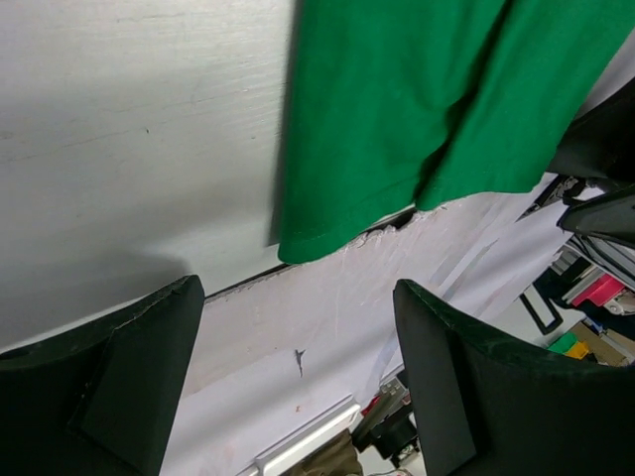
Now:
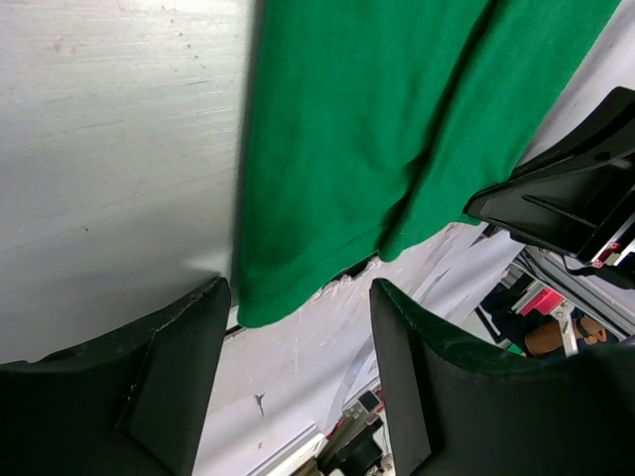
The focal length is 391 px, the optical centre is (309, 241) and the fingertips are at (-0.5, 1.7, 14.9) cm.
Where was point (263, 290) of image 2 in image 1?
[306, 221]
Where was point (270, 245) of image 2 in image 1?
[312, 171]
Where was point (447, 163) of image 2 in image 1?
[498, 103]
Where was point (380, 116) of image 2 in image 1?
[429, 35]
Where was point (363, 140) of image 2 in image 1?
[412, 66]
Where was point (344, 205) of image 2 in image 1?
[389, 141]
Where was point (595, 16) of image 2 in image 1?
out of view
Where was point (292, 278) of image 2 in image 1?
[334, 212]
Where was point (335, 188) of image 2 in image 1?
[381, 117]
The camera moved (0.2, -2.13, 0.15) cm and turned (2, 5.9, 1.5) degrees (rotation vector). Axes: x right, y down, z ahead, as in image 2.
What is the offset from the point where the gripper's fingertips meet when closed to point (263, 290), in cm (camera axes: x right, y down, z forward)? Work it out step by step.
In image 1: (306, 221)
Lens distortion: small
Corrected for the turn = (306, 221) rotated by (-2, -5.9, -1.5) degrees = (265, 235)
Parallax in y = 235 - 290 = -55 px
Pixels from centre = 235 - 241 = -6 px
Depth = (focal length * move down - pixels from centre * move ahead) / parallax = (391 * (-2.13) - (-6) * 0.15) / (-55) = (-832.83 - (-0.9)) / (-55) = -831.93 / (-55) = 15.1 cm
Right of the camera = (x - centre x) * depth / focal length = (263 - 309) * 15.1 / 391 = -1.8 cm
Down from the camera = (y - centre y) * depth / focal length = (290 - 241) * 15.1 / 391 = 1.9 cm
From the fingertips = (right, down, depth) - fingertips = (-1.8, 1.9, 15.1) - (-0.5, 1.7, 14.9) = (-1.3, 0.2, 0.2) cm
Is that point where the fingertips would close? yes
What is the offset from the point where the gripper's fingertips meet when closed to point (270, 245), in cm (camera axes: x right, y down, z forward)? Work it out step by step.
In image 1: (312, 171)
Lens distortion: small
Corrected for the turn = (312, 171) rotated by (-2, -5.9, -1.5) degrees = (270, 185)
Parallax in y = 185 - 245 = -60 px
Pixels from centre = 185 - 241 = -56 px
Depth = (focal length * move down - pixels from centre * move ahead) / parallax = (391 * (-2.13) - (-56) * 0.15) / (-60) = (-832.83 - (-8.4)) / (-60) = -824.43 / (-60) = 13.7 cm
Right of the camera = (x - centre x) * depth / focal length = (270 - 309) * 13.7 / 391 = -1.4 cm
Down from the camera = (y - centre y) * depth / focal length = (245 - 241) * 13.7 / 391 = 0.1 cm
From the fingertips = (right, down, depth) - fingertips = (-1.4, 0.1, 13.7) - (-0.5, 1.7, 14.9) = (-0.9, -1.6, -1.2) cm
Is that point where the fingertips would close? no
